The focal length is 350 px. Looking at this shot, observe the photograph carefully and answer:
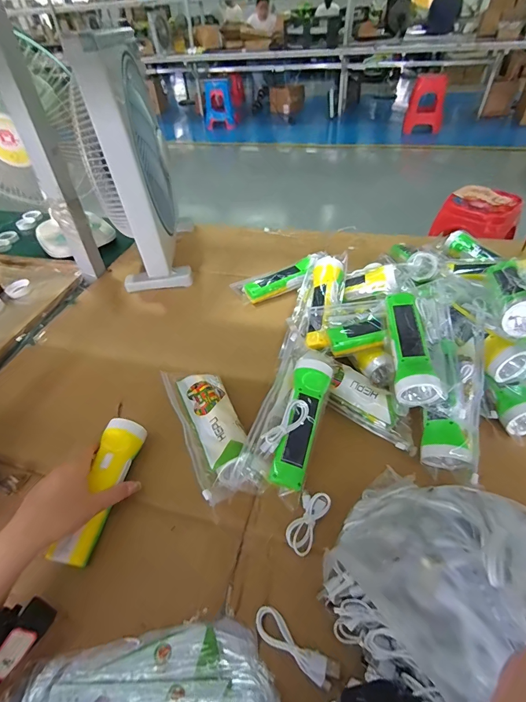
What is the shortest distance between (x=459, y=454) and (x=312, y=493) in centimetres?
17.7

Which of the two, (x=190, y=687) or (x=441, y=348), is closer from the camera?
(x=190, y=687)

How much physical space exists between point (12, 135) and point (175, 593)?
857 millimetres

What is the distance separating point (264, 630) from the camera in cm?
34.3

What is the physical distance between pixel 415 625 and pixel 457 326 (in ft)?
1.182

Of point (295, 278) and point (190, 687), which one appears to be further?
point (295, 278)

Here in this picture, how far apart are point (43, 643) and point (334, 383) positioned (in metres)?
0.427

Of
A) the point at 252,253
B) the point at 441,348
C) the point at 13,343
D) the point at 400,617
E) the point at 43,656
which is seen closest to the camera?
the point at 400,617

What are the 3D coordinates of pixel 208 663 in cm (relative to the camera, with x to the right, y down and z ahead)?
(-5.1, 29.2, 32.6)

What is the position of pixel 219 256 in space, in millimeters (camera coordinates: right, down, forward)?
(-106, -233, 869)

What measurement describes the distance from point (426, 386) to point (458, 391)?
4.2cm

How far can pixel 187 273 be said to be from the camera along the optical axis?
2.544 ft

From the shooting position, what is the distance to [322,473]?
45.2 cm

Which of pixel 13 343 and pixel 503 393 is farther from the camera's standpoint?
pixel 13 343

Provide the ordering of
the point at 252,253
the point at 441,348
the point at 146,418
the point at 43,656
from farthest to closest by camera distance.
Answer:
the point at 252,253
the point at 146,418
the point at 441,348
the point at 43,656

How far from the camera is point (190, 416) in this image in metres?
0.487

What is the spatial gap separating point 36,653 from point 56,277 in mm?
744

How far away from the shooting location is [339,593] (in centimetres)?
34.5

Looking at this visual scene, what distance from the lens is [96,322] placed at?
70.2cm

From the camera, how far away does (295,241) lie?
2.989ft

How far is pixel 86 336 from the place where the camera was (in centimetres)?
67.5

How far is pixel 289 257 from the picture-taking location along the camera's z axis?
86.0cm

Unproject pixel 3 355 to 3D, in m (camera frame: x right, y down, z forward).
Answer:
(-0.484, 0.008, 0.658)
